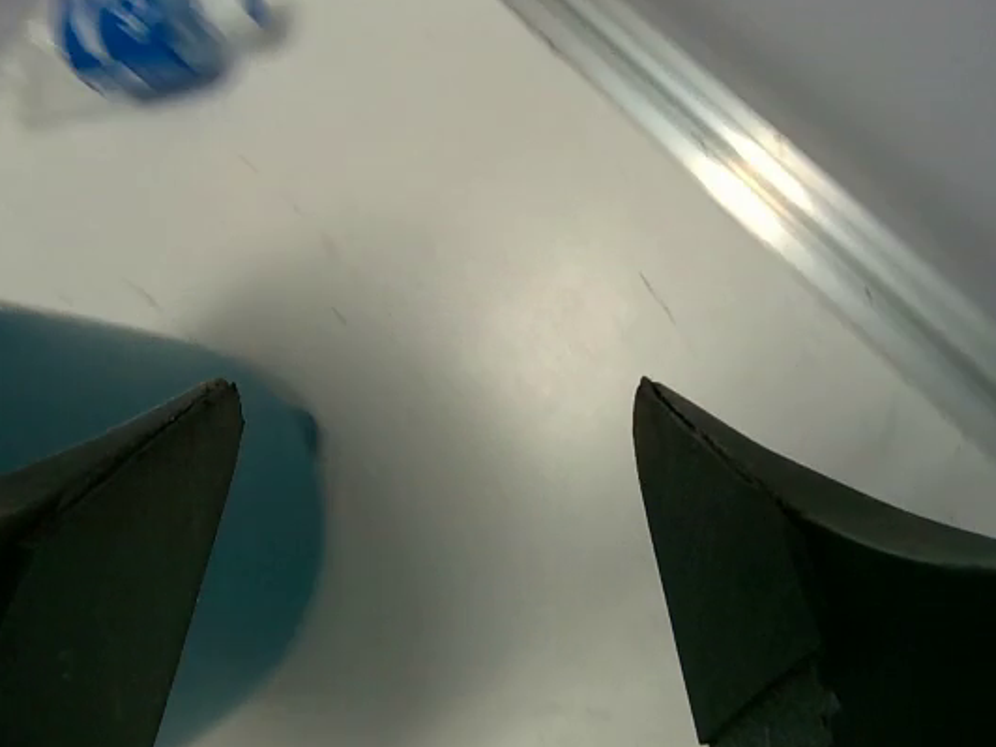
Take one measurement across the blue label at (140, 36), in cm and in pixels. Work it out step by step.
Actual size ≈ 8.6 cm
Opposite edges: (61, 49), (211, 26)
Size in the image = √((211 - 61)² + (49 - 26)²) = 152 px
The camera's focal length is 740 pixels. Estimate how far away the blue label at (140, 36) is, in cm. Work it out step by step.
Depth = focal length · actual size / size in the image = 740 · 8.6 / 152 = 41.9 cm
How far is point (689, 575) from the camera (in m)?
0.11
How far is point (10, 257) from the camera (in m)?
0.50
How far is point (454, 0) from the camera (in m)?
0.42
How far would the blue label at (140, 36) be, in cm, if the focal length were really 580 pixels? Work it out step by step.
Depth = focal length · actual size / size in the image = 580 · 8.6 / 152 = 32.8 cm
